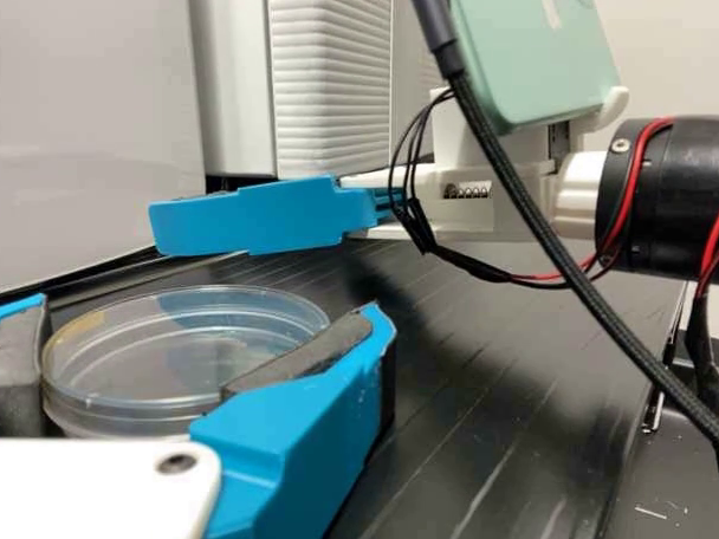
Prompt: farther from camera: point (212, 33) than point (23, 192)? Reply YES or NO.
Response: YES.

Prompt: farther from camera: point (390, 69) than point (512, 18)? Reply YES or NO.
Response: YES.

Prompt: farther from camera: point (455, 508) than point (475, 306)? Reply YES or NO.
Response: NO.

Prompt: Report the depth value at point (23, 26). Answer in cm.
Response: 27.3

